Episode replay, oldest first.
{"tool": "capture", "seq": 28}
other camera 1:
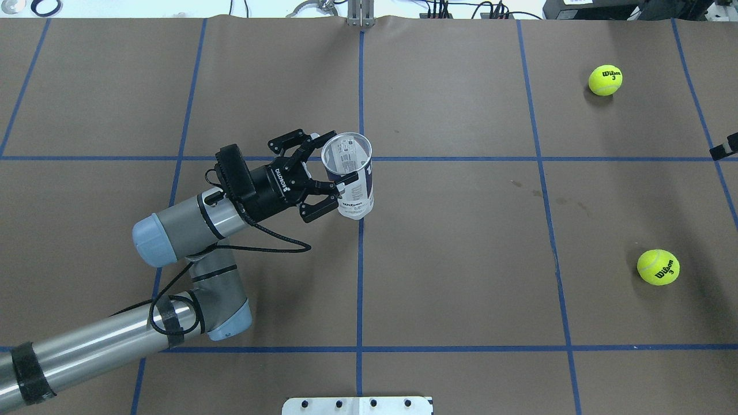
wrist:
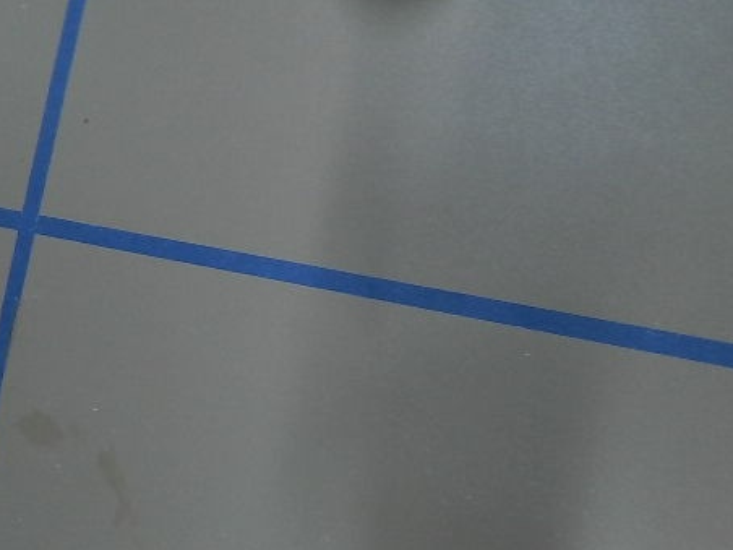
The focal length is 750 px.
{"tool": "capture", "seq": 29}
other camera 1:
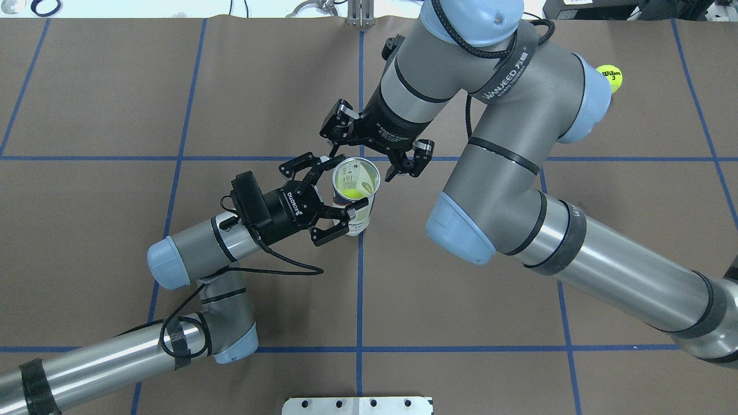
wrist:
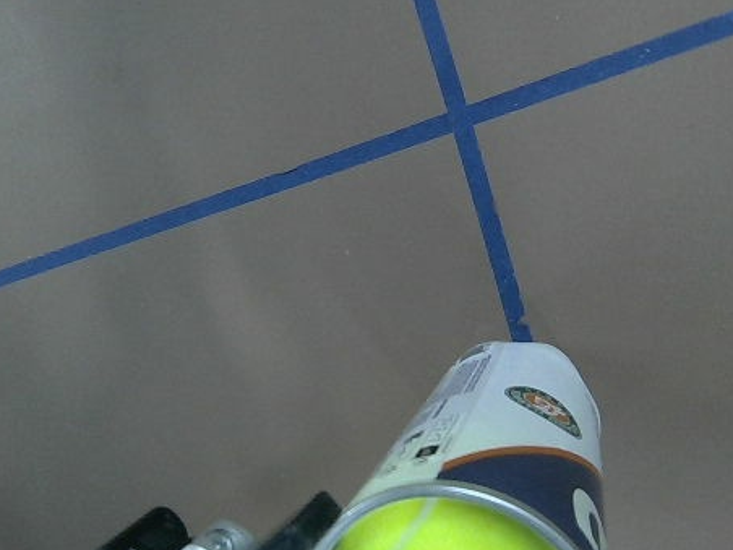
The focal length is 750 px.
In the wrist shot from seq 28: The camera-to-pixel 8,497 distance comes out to 37 centimeters.
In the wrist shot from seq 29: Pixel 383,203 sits 39 centimeters from the camera.
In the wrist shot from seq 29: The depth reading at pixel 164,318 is 43 centimeters.
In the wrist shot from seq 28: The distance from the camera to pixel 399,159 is 35 centimeters.
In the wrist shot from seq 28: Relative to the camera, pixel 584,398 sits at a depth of 33 centimeters.
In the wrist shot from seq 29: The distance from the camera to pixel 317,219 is 40 centimeters.
